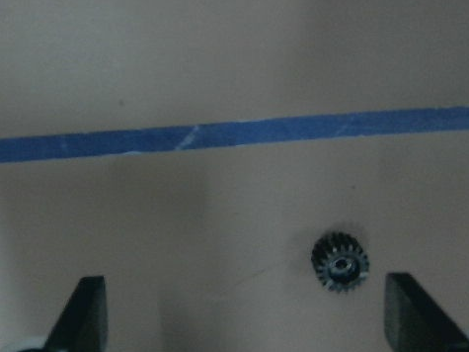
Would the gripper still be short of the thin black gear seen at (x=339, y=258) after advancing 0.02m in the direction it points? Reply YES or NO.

YES

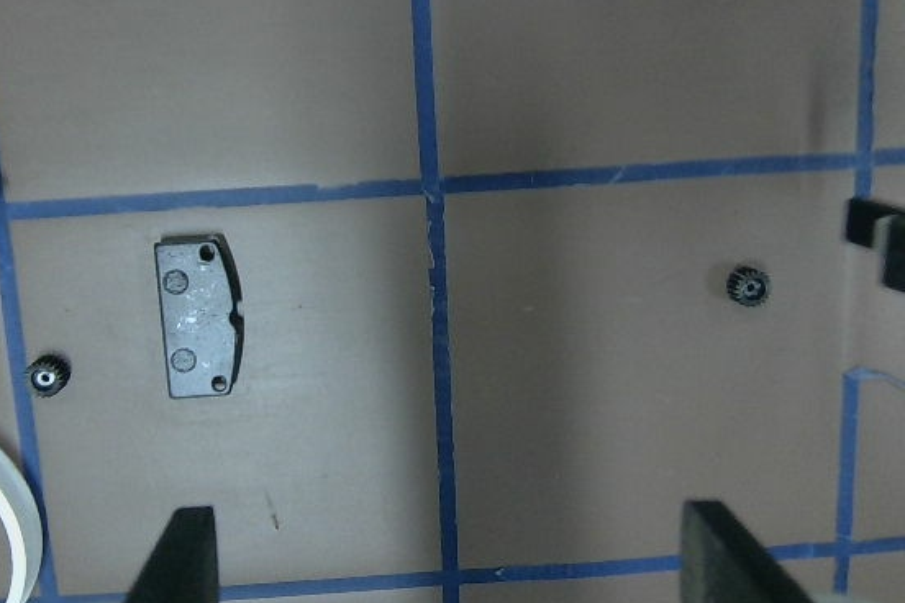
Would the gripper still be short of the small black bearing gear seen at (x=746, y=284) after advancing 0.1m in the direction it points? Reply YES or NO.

YES

